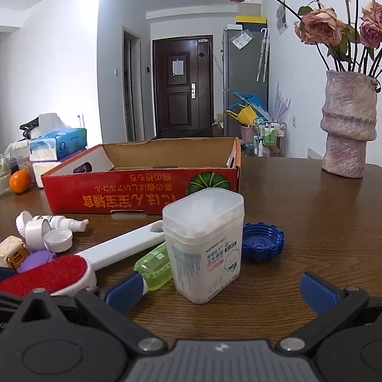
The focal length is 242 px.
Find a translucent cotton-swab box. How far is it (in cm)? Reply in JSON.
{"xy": [204, 241], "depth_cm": 16.8}
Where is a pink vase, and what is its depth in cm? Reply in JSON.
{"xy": [348, 125], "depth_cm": 43.5}
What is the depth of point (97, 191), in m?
0.32
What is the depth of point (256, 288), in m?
0.22
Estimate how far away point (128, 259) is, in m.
0.25
